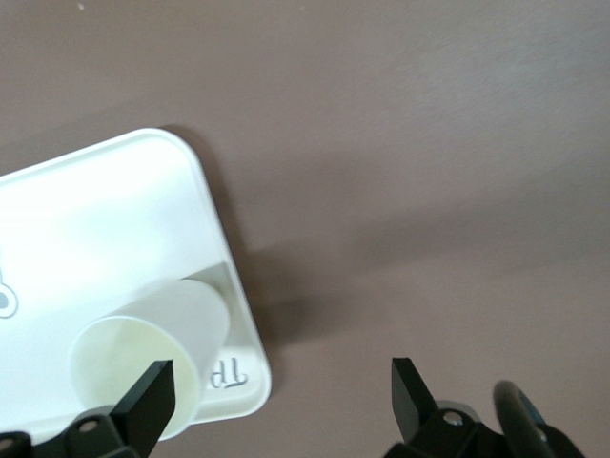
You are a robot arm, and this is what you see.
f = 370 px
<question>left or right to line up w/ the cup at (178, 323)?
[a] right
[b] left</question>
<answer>b</answer>
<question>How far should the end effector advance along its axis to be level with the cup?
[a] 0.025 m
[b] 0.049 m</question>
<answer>b</answer>
